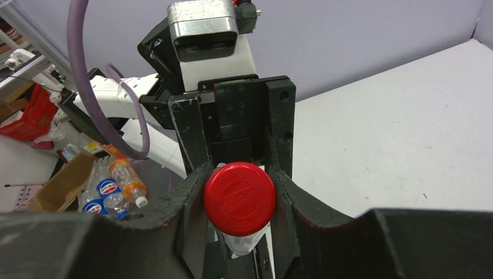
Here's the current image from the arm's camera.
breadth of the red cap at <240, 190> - 1.0 in.
